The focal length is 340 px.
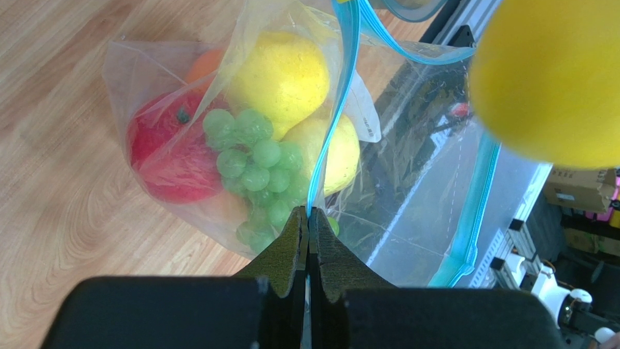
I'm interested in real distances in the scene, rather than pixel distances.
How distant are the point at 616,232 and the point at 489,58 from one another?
4.47m

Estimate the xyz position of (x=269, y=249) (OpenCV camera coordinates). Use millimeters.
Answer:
(-12, 21, 96)

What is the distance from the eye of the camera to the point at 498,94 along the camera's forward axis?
9.7 centimetres

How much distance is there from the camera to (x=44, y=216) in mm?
260

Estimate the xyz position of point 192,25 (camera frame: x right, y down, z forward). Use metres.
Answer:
(-0.105, -0.133, 0.300)

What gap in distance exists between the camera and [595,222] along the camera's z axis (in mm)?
3490

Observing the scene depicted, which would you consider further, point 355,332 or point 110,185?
point 110,185

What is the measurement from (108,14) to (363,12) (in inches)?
9.28

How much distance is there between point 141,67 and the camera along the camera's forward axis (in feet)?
0.92

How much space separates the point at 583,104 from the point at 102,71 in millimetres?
298

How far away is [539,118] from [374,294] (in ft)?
0.29

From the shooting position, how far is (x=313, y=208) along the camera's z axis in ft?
0.46

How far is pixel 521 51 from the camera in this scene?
9.1cm

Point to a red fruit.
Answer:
(169, 151)

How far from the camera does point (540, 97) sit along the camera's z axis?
3.57 inches

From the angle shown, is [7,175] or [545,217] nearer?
[7,175]

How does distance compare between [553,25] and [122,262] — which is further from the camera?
[122,262]

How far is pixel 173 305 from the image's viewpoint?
0.104 feet
